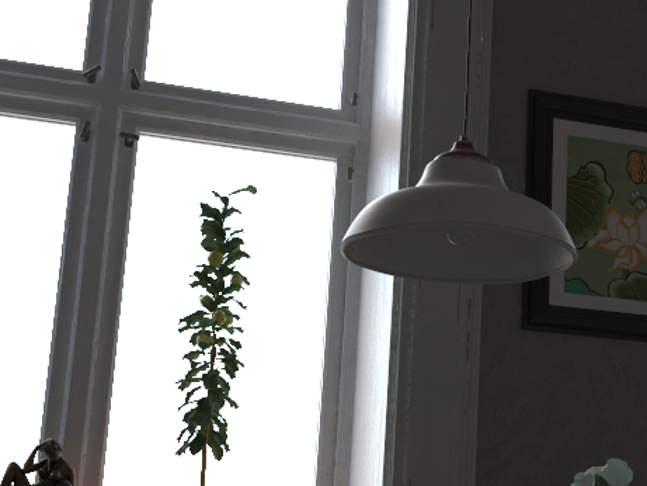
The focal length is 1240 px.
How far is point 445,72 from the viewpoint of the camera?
10.0 feet

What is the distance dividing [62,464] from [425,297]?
0.91m

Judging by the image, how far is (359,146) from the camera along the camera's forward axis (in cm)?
339

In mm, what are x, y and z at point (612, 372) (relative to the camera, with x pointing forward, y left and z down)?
(2981, -705, 318)

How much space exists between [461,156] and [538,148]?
1.15 m

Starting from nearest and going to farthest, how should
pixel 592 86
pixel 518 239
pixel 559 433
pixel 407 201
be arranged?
pixel 407 201
pixel 518 239
pixel 559 433
pixel 592 86

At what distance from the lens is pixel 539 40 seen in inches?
124

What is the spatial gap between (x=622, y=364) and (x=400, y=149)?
0.76 m

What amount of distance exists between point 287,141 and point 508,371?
0.90 m

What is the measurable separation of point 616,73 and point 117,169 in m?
1.30

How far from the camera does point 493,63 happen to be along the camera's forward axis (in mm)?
3117

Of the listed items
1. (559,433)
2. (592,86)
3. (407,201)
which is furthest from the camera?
(592,86)

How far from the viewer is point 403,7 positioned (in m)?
3.15

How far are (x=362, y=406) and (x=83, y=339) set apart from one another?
2.27ft

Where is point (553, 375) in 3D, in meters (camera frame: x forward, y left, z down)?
(2.95, -0.55, 0.32)

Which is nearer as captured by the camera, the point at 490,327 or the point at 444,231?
the point at 444,231

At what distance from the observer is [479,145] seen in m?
3.02

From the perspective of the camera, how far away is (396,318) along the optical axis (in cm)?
291

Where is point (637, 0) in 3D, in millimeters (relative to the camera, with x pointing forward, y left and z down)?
(3246, -831, -646)

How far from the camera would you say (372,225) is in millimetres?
1869

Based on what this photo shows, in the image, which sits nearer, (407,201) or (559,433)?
(407,201)

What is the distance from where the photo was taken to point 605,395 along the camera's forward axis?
296 cm

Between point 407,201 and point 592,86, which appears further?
point 592,86
